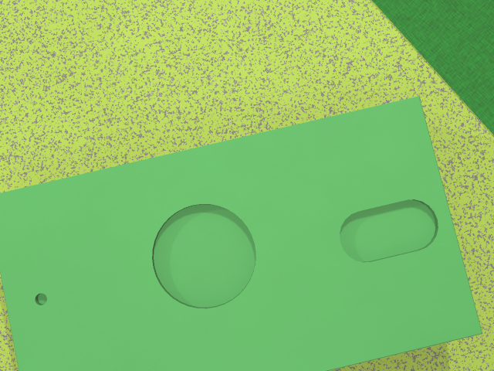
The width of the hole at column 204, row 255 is 5.0 centimeters.
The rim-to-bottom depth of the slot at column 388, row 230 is 0.3 centimeters.
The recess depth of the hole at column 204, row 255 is 0.4 centimeters.
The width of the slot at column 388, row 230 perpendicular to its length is 2.5 centimeters.
